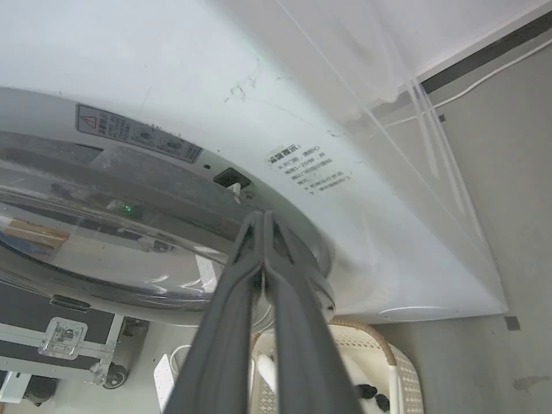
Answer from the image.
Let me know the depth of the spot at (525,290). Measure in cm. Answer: 44.5 cm
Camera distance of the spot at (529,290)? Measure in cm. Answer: 44.2 cm
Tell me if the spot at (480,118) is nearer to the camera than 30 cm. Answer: no
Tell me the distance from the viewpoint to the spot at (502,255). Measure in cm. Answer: 48.5 cm
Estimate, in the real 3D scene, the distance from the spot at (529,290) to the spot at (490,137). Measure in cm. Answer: 30.9 cm
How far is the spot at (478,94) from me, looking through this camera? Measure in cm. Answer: 64.1 cm
